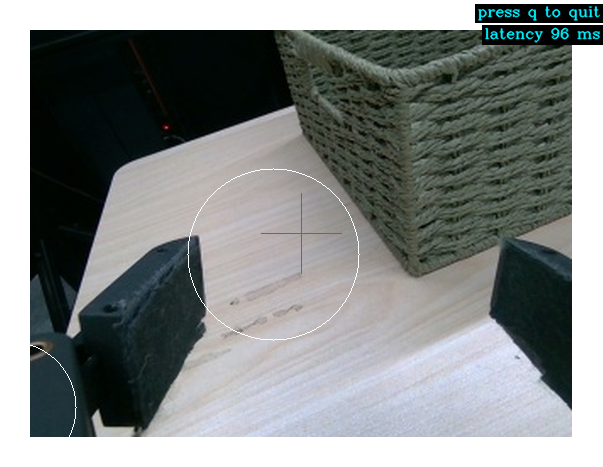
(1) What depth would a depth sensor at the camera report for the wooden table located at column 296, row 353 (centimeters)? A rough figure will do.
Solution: 21
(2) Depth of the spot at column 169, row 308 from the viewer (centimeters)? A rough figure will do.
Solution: 8
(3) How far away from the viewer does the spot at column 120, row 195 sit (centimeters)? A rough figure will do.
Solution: 42
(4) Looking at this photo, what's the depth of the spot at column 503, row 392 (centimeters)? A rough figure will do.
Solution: 16
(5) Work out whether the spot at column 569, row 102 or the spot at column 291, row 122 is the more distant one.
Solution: spot at column 291, row 122
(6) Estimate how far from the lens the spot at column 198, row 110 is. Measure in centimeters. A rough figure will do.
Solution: 113
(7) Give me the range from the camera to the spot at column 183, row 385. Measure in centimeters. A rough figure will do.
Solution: 21
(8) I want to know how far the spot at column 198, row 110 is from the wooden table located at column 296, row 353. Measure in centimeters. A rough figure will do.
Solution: 107
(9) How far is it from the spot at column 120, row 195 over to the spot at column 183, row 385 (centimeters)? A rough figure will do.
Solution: 28
